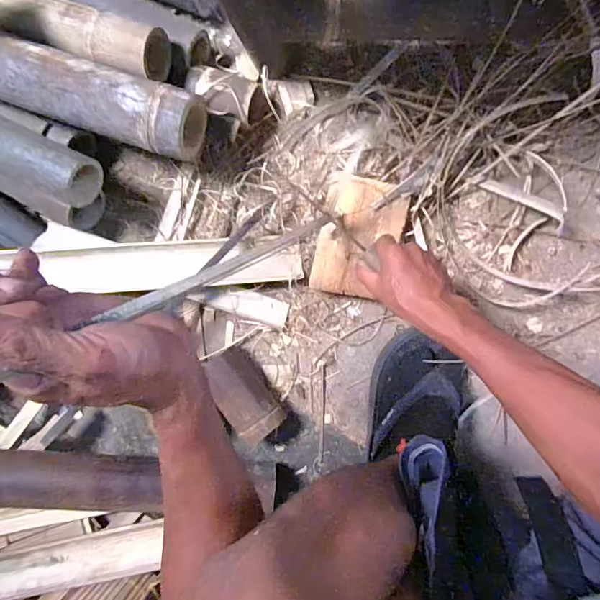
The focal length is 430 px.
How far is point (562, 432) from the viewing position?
362 mm

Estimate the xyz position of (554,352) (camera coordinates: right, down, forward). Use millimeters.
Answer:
(357, 73, 611)

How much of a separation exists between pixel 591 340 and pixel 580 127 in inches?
11.30

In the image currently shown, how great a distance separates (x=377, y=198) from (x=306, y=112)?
0.555ft

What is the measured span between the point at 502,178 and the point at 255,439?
1.664 feet

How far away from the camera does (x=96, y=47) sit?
1.805ft

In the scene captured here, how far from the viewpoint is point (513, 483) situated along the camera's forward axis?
19.19 inches

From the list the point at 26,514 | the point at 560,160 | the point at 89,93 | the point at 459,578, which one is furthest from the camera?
the point at 26,514

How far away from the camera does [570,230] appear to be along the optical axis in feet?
1.961

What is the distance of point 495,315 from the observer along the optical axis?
0.621 meters

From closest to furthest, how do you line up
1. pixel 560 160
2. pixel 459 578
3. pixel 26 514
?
pixel 459 578
pixel 560 160
pixel 26 514

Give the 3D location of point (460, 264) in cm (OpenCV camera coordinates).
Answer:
(23.1, -5.1, 62.3)

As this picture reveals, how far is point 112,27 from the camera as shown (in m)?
0.538

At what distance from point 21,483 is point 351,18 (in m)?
0.815

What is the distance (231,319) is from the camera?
0.680 metres

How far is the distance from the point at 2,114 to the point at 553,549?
2.714ft

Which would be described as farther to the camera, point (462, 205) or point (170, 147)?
point (462, 205)

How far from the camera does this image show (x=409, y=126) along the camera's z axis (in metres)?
0.596

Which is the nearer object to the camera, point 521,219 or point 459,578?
point 459,578

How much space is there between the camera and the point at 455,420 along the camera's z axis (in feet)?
1.882

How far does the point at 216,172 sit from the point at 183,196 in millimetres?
64

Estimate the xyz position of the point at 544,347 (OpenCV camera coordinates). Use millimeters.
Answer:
(345, 66, 612)
